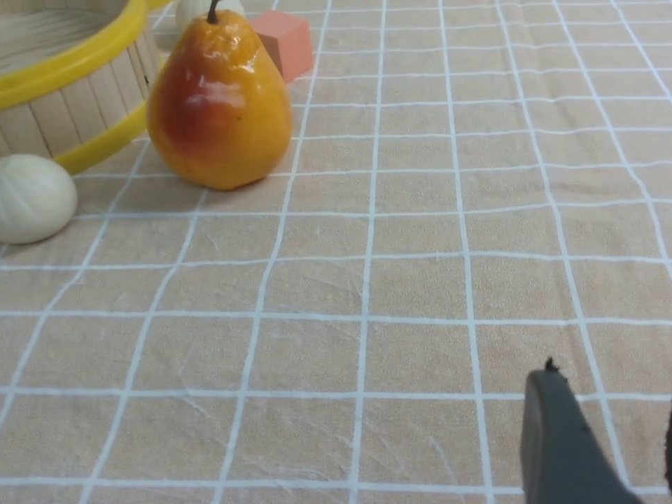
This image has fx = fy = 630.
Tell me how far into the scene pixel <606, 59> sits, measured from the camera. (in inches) That's 17.5in.
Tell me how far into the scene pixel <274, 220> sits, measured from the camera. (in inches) That's 13.8in.
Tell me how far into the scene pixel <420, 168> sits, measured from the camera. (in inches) That's 14.7in.
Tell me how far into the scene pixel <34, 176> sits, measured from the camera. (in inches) That's 13.5in.
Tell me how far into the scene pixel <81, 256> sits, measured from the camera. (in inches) That's 13.4in.
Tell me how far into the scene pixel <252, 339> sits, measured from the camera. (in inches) That's 11.3in.
